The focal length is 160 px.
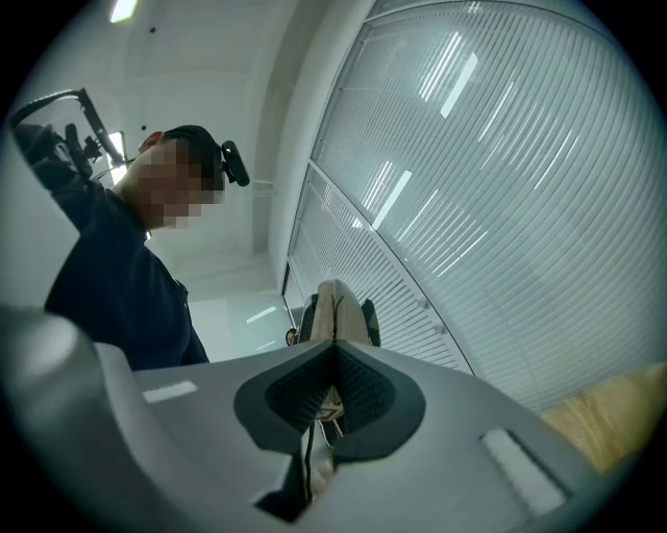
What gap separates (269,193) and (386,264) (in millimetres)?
2191

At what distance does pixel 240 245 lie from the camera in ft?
8.699

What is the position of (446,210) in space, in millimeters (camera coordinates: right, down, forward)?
(323, -154, 391)

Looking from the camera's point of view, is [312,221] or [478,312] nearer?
[478,312]

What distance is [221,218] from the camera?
2.118 m

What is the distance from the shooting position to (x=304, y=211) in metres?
1.356

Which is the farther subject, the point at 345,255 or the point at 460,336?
the point at 345,255

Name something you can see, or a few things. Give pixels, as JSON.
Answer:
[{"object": "case", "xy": [337, 307]}]

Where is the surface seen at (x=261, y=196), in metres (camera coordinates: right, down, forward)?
(-1.121, -1.015, 2.136)

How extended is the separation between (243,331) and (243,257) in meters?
1.402

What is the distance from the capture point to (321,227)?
1091 millimetres

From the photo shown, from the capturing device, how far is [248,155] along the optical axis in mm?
1596

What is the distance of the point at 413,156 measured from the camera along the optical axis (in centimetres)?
44.4

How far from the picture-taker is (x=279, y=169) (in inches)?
70.95

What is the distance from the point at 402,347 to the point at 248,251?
3062 millimetres

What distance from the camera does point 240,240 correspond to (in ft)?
8.483

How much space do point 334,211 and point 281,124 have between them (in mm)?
1667

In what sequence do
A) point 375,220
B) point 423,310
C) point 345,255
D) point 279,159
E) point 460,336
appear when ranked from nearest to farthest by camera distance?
point 460,336
point 423,310
point 375,220
point 345,255
point 279,159
